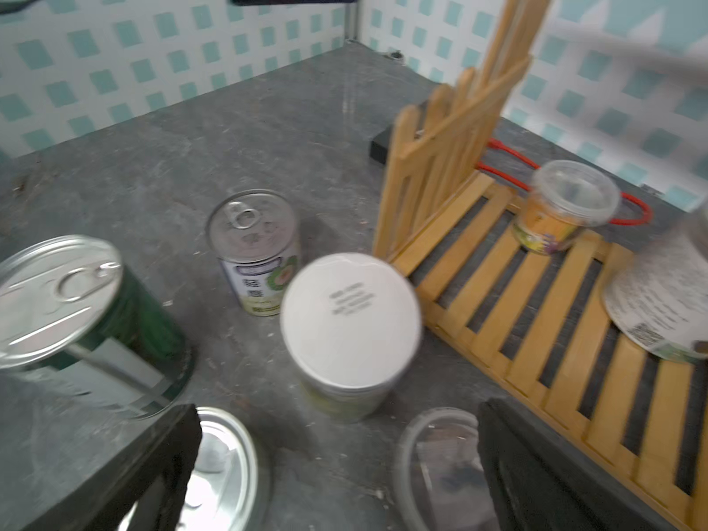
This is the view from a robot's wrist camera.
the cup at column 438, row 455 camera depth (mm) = 182
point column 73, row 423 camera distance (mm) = 221
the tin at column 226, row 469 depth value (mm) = 166
